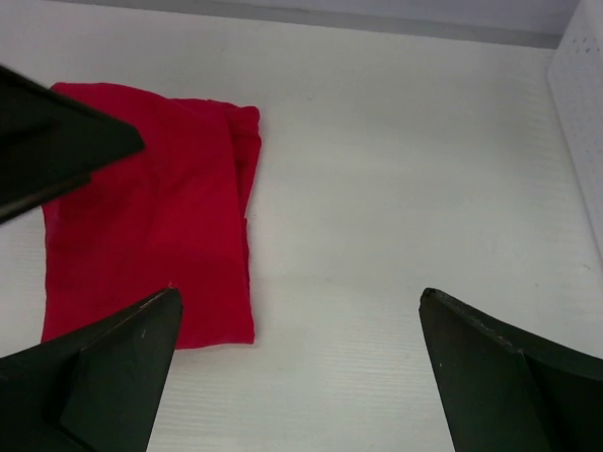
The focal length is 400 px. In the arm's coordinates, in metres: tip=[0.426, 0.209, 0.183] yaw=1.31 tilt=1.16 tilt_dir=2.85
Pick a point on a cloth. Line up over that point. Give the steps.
Cloth: at (156, 222)
Where the gripper would land: (286, 333)
Error right in the picture ≈ -0.100 m
Error up in the picture ≈ 0.079 m
Picture right, in the arm's axes = (cos(yaw), sin(yaw)) = (cos(1.31), sin(1.31)) = (0.258, 0.966)
Picture up, in the arm's axes = (-sin(yaw), cos(yaw)) = (-0.966, 0.258)
Move = error right × picture right + error up × picture up = -0.100 × (0.258, 0.966) + 0.079 × (-0.966, 0.258) = (-0.102, -0.076) m
New position = tip + move = (0.426, 0.209) + (-0.102, -0.076) = (0.324, 0.133) m
Length of the move = √((-0.102)² + (-0.076)²) = 0.127 m
Already lined up (within 0.02 m)? 0.127 ≥ 0.02, so no
